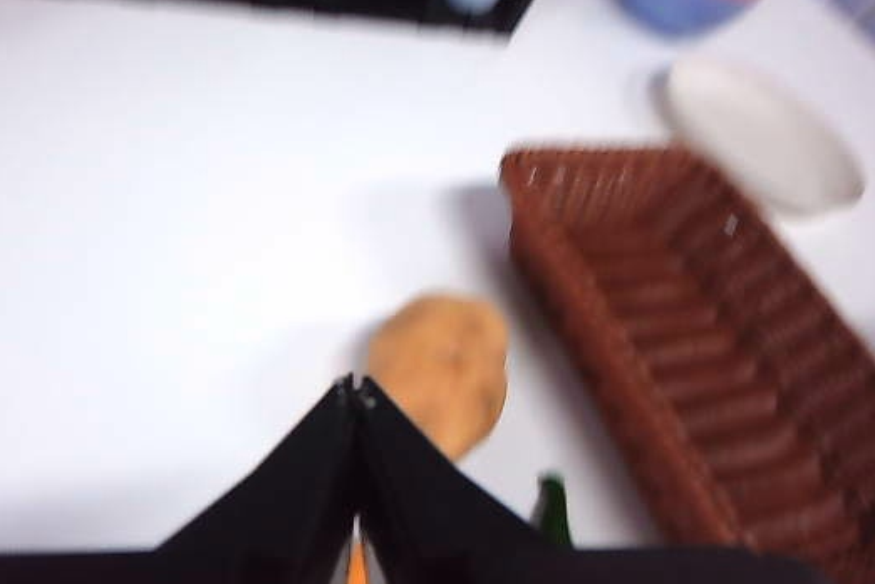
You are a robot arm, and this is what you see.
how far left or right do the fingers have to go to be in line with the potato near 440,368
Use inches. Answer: Right 1.5 in
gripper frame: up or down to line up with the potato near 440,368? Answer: Down
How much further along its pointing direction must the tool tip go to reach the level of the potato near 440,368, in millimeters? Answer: Roughly 180 mm
